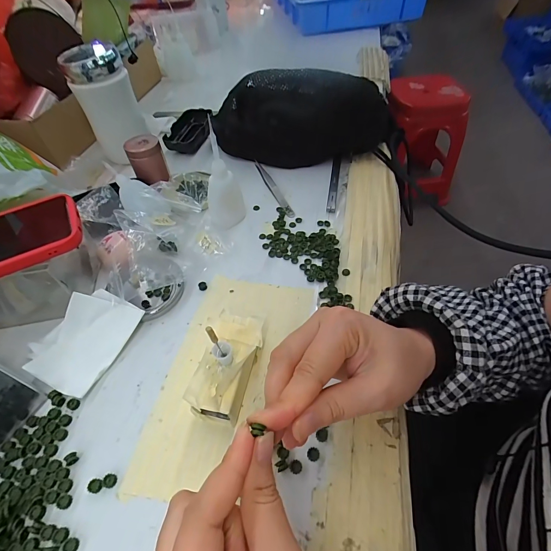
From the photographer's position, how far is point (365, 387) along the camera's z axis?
186mm

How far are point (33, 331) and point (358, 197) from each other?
0.393 metres

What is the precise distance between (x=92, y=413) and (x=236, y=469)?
17.6cm

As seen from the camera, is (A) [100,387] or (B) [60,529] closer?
(B) [60,529]

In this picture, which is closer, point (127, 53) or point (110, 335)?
point (110, 335)

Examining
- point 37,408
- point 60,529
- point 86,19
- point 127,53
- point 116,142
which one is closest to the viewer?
point 60,529

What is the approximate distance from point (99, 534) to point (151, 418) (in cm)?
7.5

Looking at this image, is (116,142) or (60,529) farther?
(116,142)

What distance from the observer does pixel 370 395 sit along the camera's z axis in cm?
18.4

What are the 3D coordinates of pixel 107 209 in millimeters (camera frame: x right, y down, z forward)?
(-204, -80, 383)

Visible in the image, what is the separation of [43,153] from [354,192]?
1.485 feet

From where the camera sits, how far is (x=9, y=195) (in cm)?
34.9

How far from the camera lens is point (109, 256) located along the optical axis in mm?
344

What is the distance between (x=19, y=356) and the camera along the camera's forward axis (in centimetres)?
28.7

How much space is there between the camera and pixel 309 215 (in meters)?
0.395

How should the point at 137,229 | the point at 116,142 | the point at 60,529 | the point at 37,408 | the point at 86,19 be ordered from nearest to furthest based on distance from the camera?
the point at 60,529, the point at 37,408, the point at 137,229, the point at 116,142, the point at 86,19

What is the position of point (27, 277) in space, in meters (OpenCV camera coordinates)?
(-0.213, 0.002, 0.270)

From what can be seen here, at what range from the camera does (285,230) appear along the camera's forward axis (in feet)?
1.245

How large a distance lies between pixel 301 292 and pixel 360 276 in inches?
2.51

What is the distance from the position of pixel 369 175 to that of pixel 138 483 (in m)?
0.426

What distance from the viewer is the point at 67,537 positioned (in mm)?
207

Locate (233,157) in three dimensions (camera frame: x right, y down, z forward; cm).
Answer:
(-6.6, -18.3, 48.8)

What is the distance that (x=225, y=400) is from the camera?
0.749 ft
